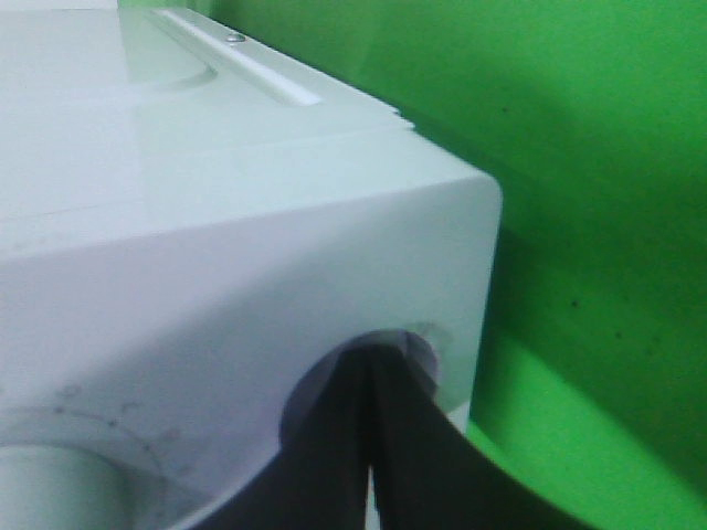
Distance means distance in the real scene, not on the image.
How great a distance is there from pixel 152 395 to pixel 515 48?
99 millimetres

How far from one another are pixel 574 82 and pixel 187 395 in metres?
0.09

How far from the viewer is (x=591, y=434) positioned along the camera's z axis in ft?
0.38

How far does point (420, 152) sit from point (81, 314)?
2.73 inches

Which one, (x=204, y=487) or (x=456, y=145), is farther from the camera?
(x=456, y=145)

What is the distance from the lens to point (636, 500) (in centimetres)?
10.9

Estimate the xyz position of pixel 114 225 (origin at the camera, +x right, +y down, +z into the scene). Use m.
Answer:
(-0.034, -0.003, 0.080)

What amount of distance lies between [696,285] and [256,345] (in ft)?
0.24

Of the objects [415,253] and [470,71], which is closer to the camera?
[415,253]

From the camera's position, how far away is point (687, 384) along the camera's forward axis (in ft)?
0.31

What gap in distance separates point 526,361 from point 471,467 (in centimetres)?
6.4

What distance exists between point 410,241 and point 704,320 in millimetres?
50

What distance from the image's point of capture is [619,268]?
103 millimetres

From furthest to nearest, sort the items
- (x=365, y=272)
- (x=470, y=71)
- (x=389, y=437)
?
(x=470, y=71)
(x=365, y=272)
(x=389, y=437)

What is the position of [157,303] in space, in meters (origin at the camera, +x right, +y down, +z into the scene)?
(-0.030, 0.009, 0.083)

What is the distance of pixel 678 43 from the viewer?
8.9 centimetres

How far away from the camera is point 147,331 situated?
0.08 metres

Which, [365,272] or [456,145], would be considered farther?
[456,145]

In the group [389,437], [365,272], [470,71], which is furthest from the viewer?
[470,71]

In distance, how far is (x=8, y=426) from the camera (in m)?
0.08

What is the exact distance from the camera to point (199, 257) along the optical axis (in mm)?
84

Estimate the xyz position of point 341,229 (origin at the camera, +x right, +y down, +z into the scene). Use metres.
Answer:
(-0.002, -0.003, 0.094)

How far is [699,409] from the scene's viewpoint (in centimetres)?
9.4
